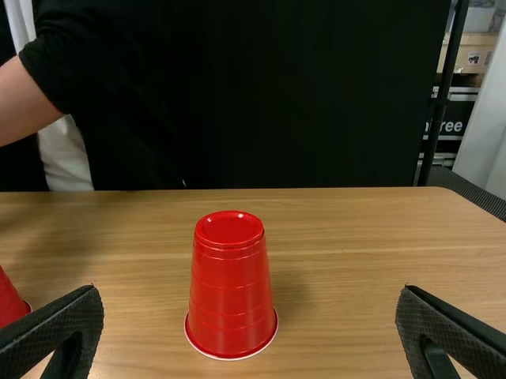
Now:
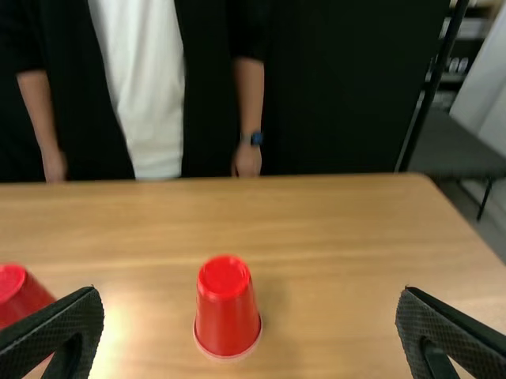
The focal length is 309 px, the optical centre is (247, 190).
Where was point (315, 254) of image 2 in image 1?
[339, 251]
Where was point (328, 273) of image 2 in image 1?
[358, 269]
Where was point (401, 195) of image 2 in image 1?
[427, 202]
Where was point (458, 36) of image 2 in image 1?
[449, 100]
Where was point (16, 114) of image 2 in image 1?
hidden
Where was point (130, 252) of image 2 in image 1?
[115, 248]
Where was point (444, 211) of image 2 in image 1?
[481, 215]
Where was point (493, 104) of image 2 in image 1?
[495, 160]
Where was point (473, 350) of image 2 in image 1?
on the gripper
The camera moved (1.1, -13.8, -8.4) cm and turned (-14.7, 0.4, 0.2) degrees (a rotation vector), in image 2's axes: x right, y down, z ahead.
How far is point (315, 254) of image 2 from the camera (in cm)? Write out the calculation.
Match in image 1: (339, 251)
Lens distortion: small
Corrected for the turn = (339, 251) rotated by (14.7, -0.4, -0.2) degrees = (335, 171)
Shift in y = 171 - 254 = -83 px
Pixels from centre = 171 - 190 = -19 px
Depth = (focal length * move down - pixels from centre * move ahead) / shift = (309 * (-13.8) - (-19) * (-8.4)) / (-83) = (-4264.2 - 159.6) / (-83) = -4423.8 / (-83) = 53.3 cm
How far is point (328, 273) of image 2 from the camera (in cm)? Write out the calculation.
Match in image 1: (358, 269)
Lens distortion: small
Corrected for the turn = (358, 269) rotated by (14.7, -0.4, -0.2) degrees = (352, 188)
Shift in y = 188 - 273 = -85 px
Pixels from centre = 188 - 190 = -2 px
Depth = (focal length * move down - pixels from centre * move ahead) / shift = (309 * (-13.8) - (-2) * (-8.4)) / (-85) = (-4264.2 - 16.8) / (-85) = -4281 / (-85) = 50.4 cm
